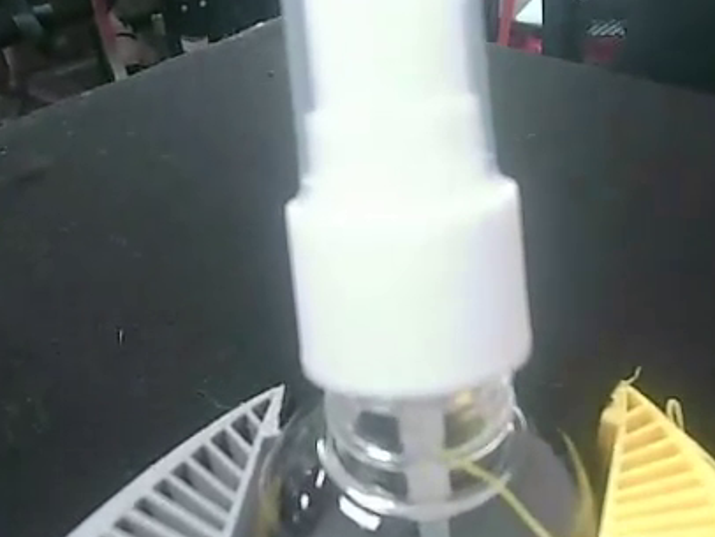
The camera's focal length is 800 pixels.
Between the spot at (168, 235) and the spot at (365, 483), the lens is nearest to the spot at (365, 483).
Relative to the camera, the spot at (192, 307) is deeper than the spot at (425, 439) by 161 mm.
The camera's distance to the bottle located at (351, 536) comes out to 100 mm.
Seen from the camera, the spot at (664, 196) lies at a depth of 303 mm.
From the lens, the spot at (270, 243) is about 286 mm away.
The camera's distance to the spot at (636, 247) comes out to 276 mm.
